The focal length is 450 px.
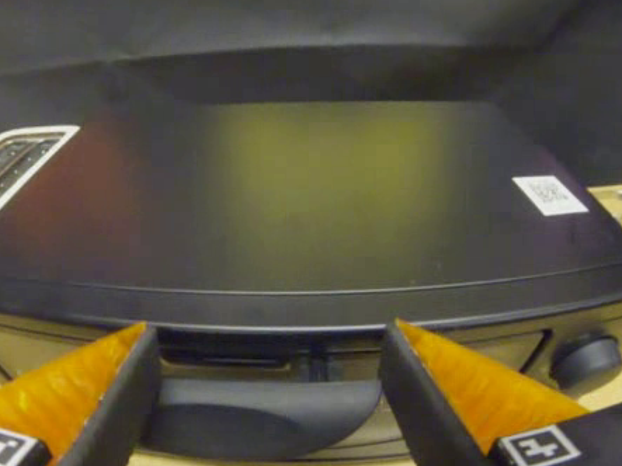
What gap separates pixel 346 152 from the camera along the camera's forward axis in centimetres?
25.4

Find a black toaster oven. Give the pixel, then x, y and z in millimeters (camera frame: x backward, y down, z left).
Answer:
(292,212), at (-203, -10, 8)

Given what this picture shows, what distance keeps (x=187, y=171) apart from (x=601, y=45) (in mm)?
718

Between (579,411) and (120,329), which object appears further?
(120,329)

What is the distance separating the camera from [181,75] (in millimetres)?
555

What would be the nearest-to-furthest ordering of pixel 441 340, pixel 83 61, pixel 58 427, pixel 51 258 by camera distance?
pixel 58 427 < pixel 441 340 < pixel 51 258 < pixel 83 61

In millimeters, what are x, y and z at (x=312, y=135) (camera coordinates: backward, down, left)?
(-274, -69, -1)

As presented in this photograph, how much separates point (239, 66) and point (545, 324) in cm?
53.4

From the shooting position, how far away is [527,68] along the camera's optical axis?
594mm

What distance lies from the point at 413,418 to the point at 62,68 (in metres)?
0.636

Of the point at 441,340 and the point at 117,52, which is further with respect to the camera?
the point at 117,52

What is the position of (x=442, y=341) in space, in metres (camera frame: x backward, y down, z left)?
(-0.134, 0.040, -0.041)

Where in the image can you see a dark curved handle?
[261,416]

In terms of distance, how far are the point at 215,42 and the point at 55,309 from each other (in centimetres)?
50.5

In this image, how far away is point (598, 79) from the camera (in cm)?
61.1

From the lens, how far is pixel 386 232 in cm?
19.1

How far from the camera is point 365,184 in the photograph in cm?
22.3

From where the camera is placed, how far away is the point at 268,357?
15.2 cm

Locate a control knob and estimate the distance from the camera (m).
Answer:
(584, 360), 0.158 m

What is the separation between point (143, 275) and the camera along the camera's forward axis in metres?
0.166
